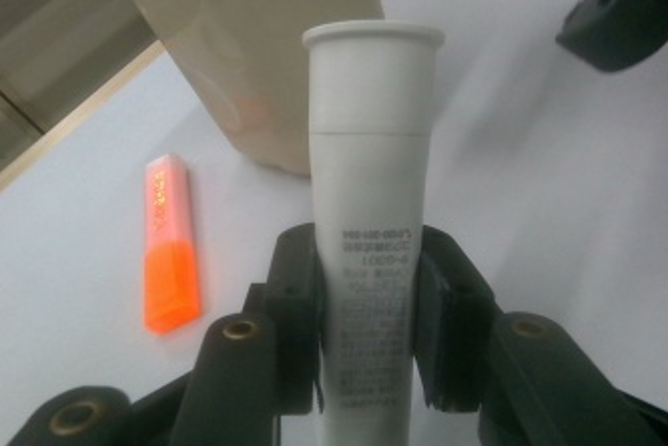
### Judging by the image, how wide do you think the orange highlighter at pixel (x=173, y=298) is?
approx. 2.3 cm

